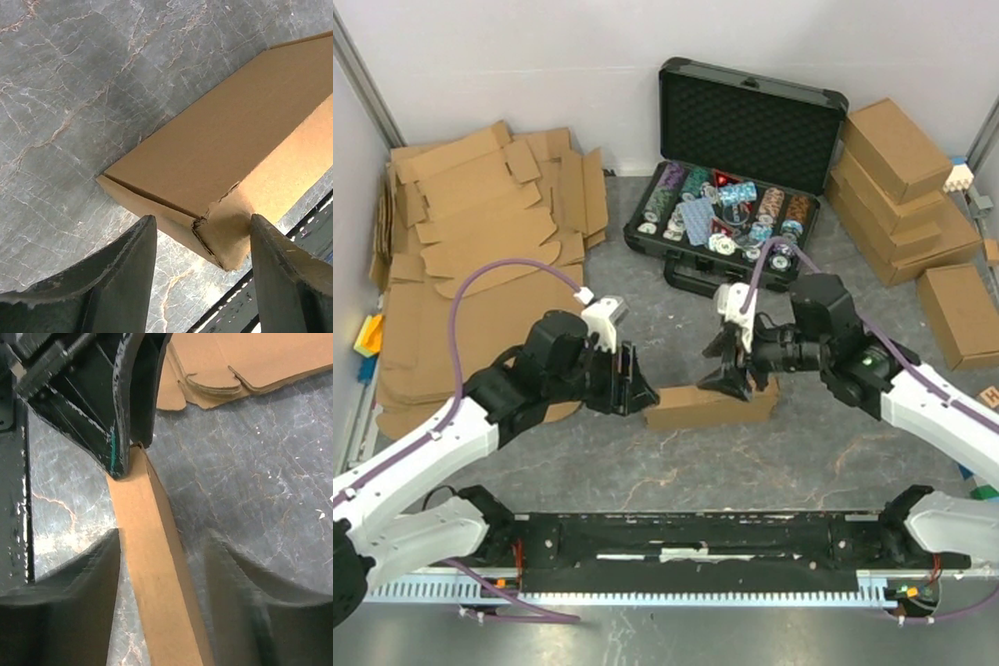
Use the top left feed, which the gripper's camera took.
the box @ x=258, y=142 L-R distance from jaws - 0.029 m to the right
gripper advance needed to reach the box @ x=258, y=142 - 0.040 m
